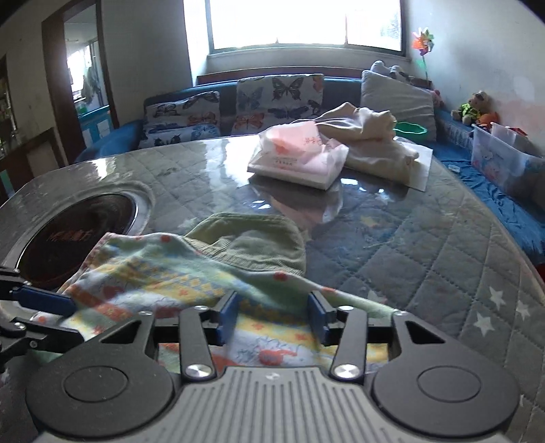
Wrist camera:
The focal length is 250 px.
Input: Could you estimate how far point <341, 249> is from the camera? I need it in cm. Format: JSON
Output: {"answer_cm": 22.9}
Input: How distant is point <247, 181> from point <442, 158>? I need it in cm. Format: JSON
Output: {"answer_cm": 131.8}
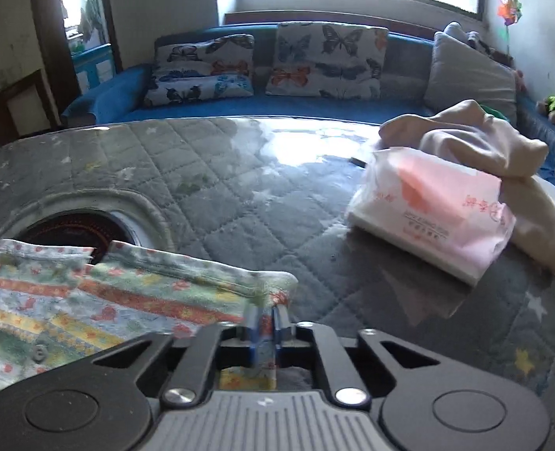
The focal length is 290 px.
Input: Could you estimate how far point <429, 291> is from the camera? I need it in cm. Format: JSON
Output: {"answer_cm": 18.7}
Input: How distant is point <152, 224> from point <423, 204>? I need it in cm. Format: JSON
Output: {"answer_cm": 22.5}
